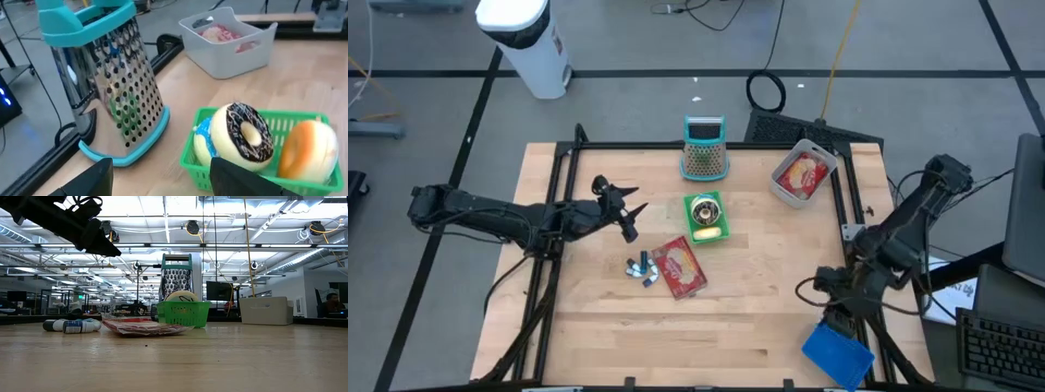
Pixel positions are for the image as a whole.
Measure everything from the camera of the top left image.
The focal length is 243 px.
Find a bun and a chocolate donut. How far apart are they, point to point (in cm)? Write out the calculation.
Bun: at (308, 149), depth ≈ 23.2 cm
Chocolate donut: at (242, 135), depth ≈ 26.4 cm
Gap in the image plane ≈ 5.2 cm
Depth gap = 26.4 - 23.2 = 3.2 cm
Straight-line distance = √(gap in the image plane² + depth gap²) = √(5.2² + 3.2²) = 6.1 cm
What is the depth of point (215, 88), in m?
0.475
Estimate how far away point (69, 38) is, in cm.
25.7
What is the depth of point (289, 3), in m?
2.734
